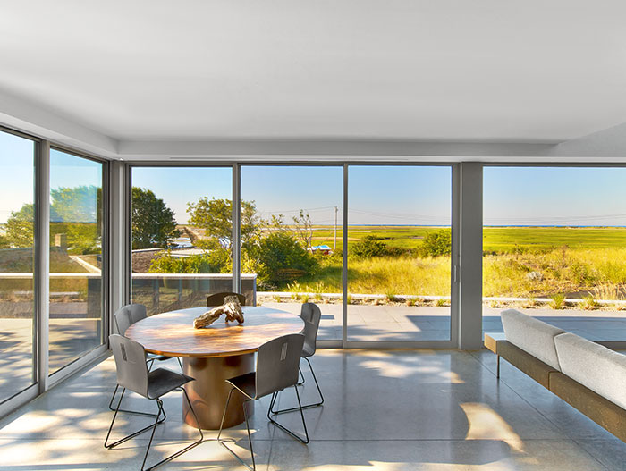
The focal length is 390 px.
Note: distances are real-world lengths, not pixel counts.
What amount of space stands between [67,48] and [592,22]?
9.18 feet

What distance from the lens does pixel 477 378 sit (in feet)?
13.9

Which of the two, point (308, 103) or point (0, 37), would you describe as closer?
point (0, 37)

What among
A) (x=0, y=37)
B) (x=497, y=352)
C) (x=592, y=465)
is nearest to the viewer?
(x=0, y=37)

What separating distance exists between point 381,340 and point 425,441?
7.99 ft

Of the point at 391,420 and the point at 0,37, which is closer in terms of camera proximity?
the point at 0,37

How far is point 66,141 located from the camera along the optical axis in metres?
4.10

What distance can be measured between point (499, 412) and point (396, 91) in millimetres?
2859

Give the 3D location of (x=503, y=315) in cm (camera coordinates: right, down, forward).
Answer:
(191, 80, 394)

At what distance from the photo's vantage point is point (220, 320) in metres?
3.70

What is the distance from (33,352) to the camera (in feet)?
12.6

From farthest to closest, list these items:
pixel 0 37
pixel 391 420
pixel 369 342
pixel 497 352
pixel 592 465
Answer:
pixel 369 342 > pixel 497 352 > pixel 391 420 > pixel 592 465 > pixel 0 37

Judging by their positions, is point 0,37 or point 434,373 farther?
point 434,373

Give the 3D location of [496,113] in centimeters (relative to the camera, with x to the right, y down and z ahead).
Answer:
(169, -112, 362)

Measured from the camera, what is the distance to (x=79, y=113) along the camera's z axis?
3.67m

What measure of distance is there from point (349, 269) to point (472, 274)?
5.50 feet

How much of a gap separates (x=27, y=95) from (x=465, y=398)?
459cm

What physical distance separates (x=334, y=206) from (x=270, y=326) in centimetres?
244

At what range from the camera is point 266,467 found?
266 centimetres

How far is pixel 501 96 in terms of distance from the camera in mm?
3096

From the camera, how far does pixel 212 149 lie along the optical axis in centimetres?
489

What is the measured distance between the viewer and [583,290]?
5.52 metres

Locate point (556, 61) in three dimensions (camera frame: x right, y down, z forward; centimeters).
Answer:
(149, -107, 240)
